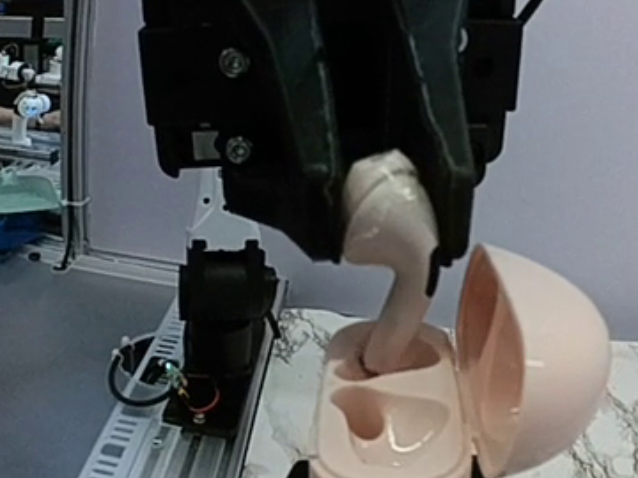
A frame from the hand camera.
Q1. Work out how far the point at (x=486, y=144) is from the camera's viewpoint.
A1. approx. 6.5 inches

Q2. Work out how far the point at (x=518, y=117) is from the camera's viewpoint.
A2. approx. 28.1 inches

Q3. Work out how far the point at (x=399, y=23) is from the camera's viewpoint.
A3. approx. 4.2 inches

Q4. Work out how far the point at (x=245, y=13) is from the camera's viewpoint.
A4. approx. 4.5 inches

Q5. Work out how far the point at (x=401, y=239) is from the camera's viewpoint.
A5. approx. 3.4 inches

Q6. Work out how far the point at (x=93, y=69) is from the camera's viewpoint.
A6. approx. 28.4 inches

